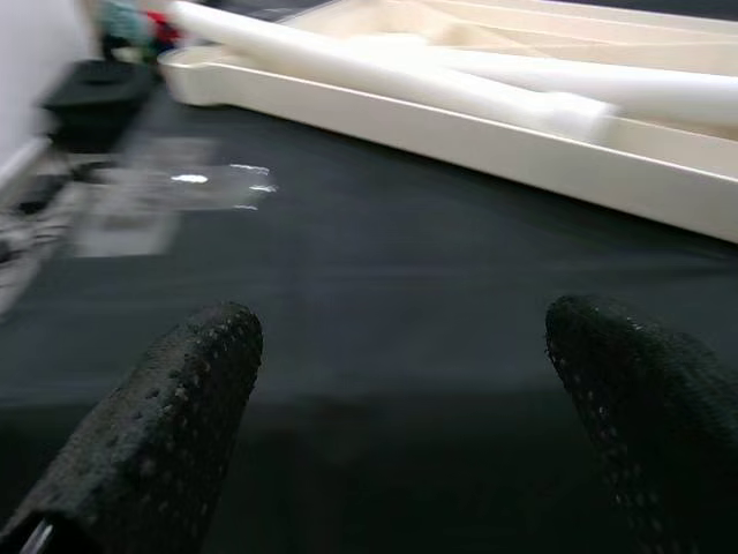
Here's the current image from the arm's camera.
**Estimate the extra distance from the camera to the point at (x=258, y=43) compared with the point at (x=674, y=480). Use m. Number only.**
0.316

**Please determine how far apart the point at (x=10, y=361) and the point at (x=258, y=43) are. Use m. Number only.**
0.296

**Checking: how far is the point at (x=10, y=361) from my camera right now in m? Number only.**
0.195

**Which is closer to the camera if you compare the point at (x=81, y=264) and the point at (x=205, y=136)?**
point at (x=81, y=264)

